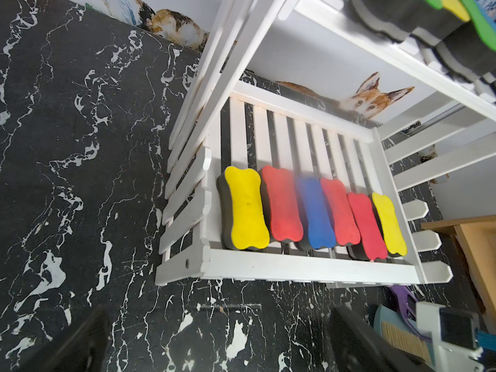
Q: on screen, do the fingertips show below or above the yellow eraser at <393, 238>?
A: Below
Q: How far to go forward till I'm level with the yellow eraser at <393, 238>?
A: Around 155 millimeters
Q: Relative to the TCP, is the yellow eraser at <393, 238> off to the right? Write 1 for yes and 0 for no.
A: 1
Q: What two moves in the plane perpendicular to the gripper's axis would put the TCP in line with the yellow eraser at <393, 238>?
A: 202 millimeters right and 85 millimeters down
